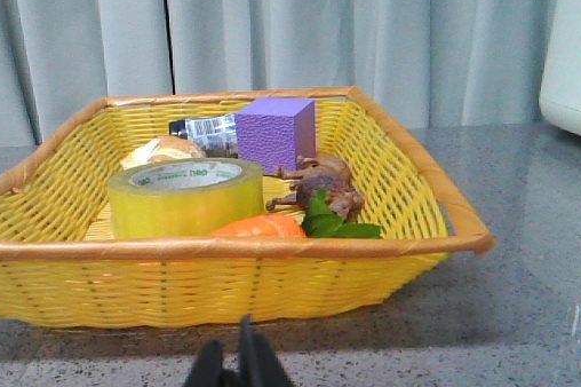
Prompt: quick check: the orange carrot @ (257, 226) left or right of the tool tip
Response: right

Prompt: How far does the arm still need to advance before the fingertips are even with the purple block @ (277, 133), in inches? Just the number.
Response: 16.4

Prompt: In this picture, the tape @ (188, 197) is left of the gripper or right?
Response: left

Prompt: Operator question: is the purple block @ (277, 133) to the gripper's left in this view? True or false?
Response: false

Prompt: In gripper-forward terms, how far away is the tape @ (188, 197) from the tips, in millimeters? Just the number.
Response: 239

